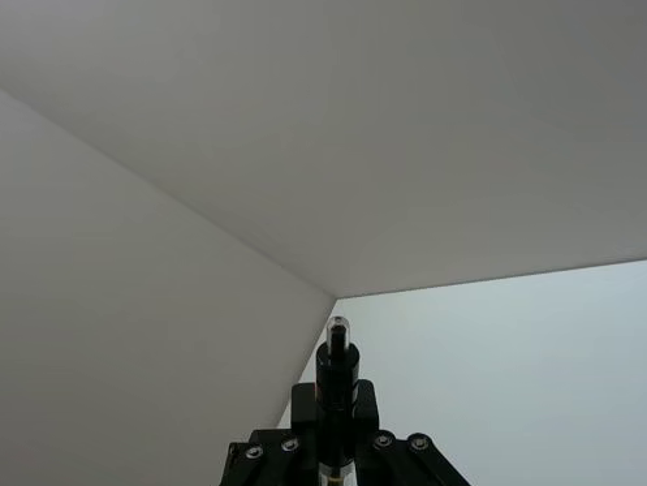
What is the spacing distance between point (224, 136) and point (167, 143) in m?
0.131

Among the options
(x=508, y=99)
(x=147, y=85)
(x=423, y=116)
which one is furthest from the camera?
(x=147, y=85)

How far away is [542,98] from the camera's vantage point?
0.323 metres

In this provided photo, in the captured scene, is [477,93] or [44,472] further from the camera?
[44,472]

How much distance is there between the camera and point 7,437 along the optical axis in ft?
2.354

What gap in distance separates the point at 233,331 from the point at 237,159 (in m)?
0.398

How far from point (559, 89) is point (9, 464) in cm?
82.0

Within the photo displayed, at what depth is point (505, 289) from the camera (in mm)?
566

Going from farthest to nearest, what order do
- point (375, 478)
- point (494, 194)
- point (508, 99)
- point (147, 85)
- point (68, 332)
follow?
point (68, 332) > point (147, 85) > point (494, 194) > point (508, 99) > point (375, 478)

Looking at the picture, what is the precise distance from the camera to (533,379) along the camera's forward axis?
0.473 m

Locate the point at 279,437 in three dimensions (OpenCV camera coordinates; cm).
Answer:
(-1.3, 5.6, 14.7)

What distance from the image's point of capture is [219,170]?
25.97 inches

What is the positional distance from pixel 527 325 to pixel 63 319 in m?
0.661

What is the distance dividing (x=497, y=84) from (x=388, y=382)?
0.445 metres

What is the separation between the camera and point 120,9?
17.24 inches

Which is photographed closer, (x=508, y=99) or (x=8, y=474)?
(x=508, y=99)

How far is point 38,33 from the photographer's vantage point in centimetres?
54.7

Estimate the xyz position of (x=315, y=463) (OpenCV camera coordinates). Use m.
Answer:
(-0.002, 0.063, 0.146)

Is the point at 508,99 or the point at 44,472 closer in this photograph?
the point at 508,99

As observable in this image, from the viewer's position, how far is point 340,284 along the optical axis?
2.804 feet

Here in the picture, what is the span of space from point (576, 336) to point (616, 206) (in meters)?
0.132

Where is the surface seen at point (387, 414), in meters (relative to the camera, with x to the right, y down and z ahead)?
(0.079, 0.214, 0.637)

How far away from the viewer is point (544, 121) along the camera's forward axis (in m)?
0.339
